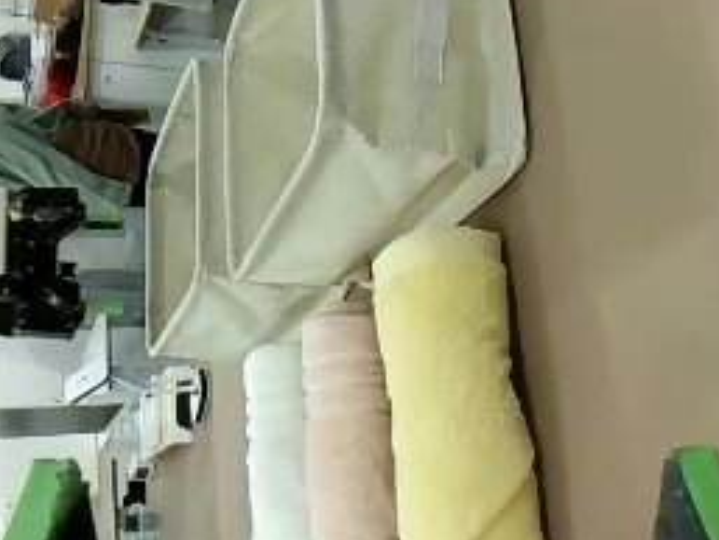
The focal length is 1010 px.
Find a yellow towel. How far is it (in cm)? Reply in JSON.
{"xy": [463, 449], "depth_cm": 53.8}
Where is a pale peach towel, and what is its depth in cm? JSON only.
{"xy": [345, 376], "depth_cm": 71.9}
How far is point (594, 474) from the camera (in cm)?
50.8
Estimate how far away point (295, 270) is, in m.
0.742
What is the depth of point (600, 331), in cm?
51.7
